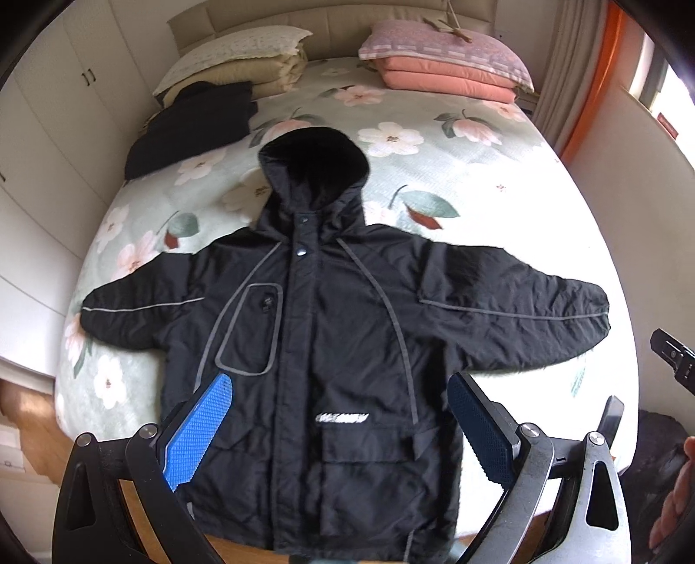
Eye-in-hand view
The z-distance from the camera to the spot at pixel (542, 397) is 36.3 cm.
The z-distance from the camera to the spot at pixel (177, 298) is 47.2 cm.
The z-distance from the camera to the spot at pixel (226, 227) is 57.8 cm.
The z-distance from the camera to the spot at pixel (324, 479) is 33.6 cm.
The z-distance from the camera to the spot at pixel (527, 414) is 35.6 cm.
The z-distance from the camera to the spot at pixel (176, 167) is 73.6 cm.
